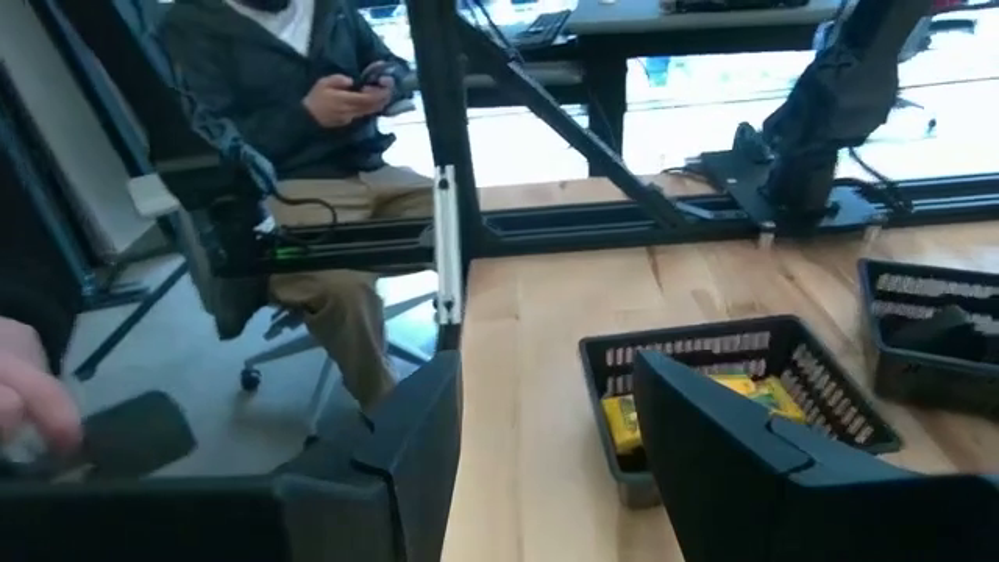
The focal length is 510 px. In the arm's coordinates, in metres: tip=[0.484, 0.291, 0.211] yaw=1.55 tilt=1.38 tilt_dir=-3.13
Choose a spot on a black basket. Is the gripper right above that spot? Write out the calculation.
Black basket: pixel (760, 345)
Where the gripper would land: below the picture
Offset right in the picture ≈ 0.139 m
Offset up in the picture ≈ 0.195 m
Picture right, in the arm's axes = (cos(yaw), sin(yaw)) = (cos(1.55), sin(1.55)) = (0.021, 1.000)
Picture up, in the arm's axes = (-sin(yaw), cos(yaw)) = (-1.000, 0.021)
Move = offset right · picture right + offset up · picture up = 0.139 · (0.021, 1.000) + 0.195 · (-1.000, 0.021) = (-0.192, 0.143) m
Goal = tip + move = (0.484, 0.291) + (-0.192, 0.143) = (0.292, 0.434) m
Length of the move = √((-0.192)² + 0.143²) = 0.239 m
Lined up (within 0.02 m)? 0.239 ≥ 0.02, so no
